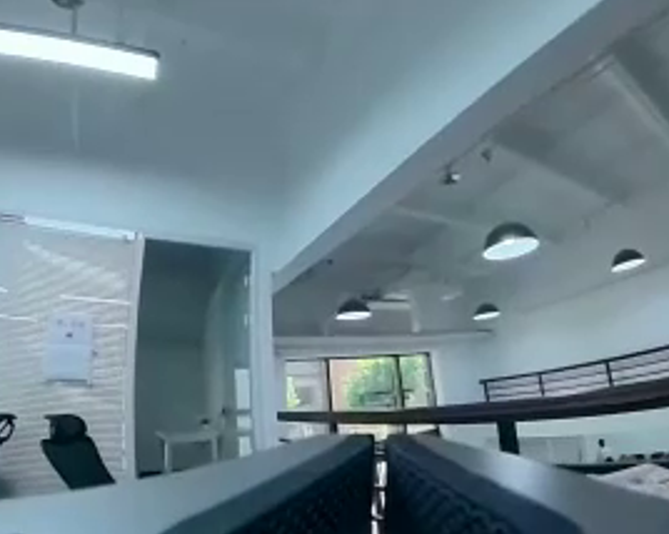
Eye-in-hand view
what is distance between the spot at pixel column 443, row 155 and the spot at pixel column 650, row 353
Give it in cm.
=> roughly 634cm
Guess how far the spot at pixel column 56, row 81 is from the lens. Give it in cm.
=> roughly 254cm
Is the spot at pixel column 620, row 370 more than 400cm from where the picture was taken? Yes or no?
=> yes
